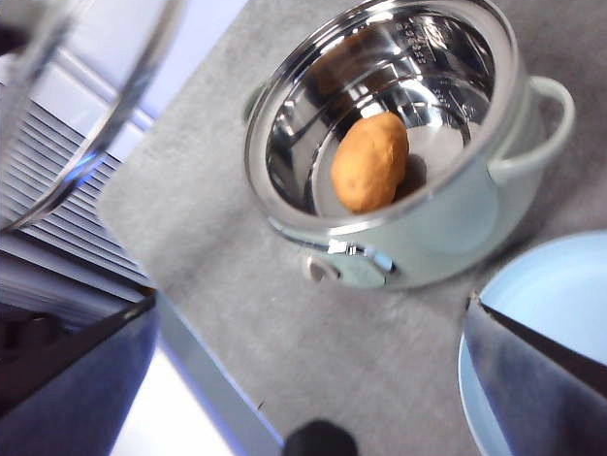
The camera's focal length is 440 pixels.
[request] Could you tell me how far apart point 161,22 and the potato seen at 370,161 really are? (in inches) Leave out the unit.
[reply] 7.6
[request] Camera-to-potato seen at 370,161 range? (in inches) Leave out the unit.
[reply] 14.6
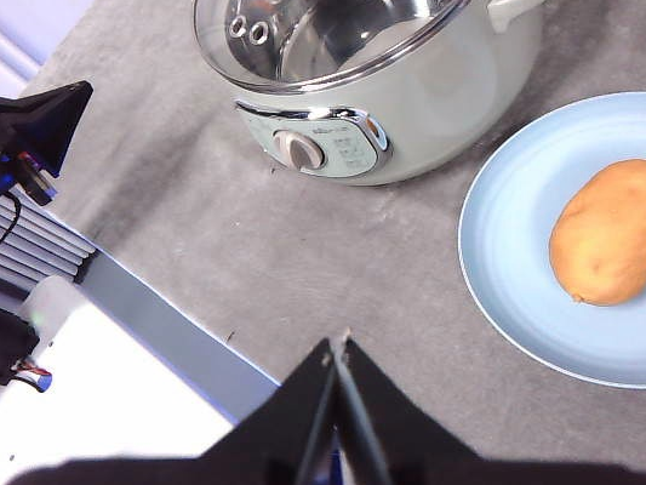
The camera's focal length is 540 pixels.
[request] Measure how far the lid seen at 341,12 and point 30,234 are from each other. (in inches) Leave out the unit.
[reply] 54.5
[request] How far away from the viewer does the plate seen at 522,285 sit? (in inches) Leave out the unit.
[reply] 14.4
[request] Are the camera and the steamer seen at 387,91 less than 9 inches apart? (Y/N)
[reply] N
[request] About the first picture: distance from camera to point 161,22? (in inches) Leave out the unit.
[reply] 9.8
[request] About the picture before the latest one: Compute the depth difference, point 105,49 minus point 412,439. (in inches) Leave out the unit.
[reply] 37.3
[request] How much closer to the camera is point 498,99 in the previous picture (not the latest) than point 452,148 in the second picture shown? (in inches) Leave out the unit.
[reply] 4.4
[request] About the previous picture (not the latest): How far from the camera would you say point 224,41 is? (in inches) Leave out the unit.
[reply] 32.0
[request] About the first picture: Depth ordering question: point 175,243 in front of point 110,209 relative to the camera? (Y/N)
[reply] Y
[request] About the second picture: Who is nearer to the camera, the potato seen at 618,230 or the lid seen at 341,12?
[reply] potato
